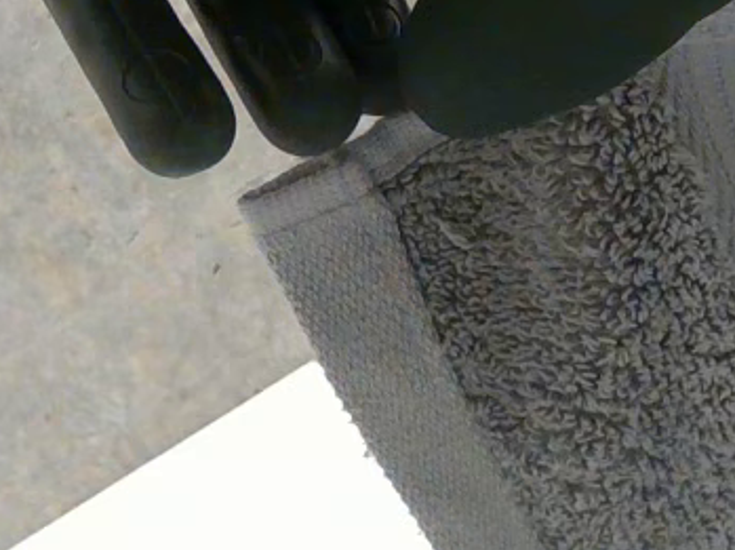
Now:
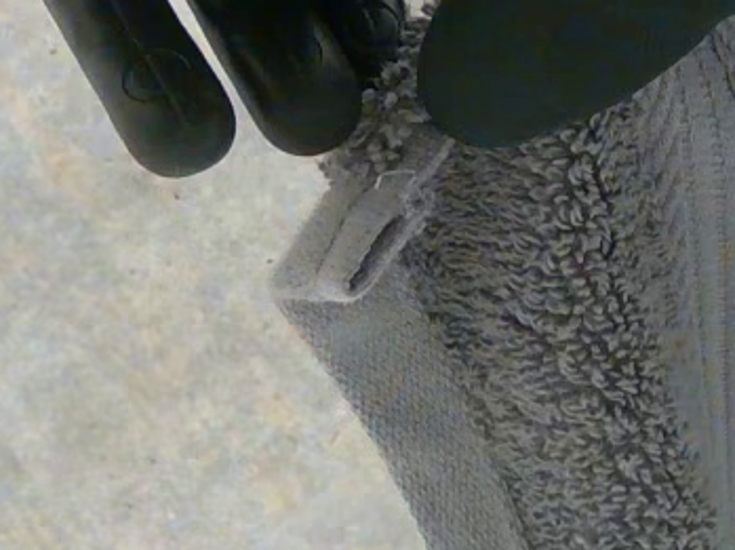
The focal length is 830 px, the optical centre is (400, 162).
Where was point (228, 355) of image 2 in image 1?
[22, 138]
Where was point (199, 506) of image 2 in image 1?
out of view
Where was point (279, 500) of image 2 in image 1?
[65, 294]
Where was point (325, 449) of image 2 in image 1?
[120, 248]
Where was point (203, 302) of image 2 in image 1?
out of view
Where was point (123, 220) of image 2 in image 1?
out of view
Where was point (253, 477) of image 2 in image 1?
[39, 268]
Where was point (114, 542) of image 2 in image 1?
out of view
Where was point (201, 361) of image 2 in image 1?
out of view
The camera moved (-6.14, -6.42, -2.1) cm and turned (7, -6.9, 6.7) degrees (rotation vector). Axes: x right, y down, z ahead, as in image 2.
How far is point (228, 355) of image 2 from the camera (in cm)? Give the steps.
Match in image 1: (22, 138)
Lens distortion: small
Without the rotation = (22, 138) rotated by (-7, 6.9, -6.7) degrees = (140, 275)
Disparity in x = 140 - 228 = -88 px
Pixels from centre = 140 - 400 = -260 px
Depth = (focal length * move right - pixels from centre * move ahead) / disparity = (830 * (-6.14) - (-260) * (-2.1)) / (-88) = (-5096.2 - 546) / (-88) = -5642.2 / (-88) = 64.1 cm
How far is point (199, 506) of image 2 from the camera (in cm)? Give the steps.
Match in image 1: out of view, so can't triangulate
Depth by eye: about 61.7 cm
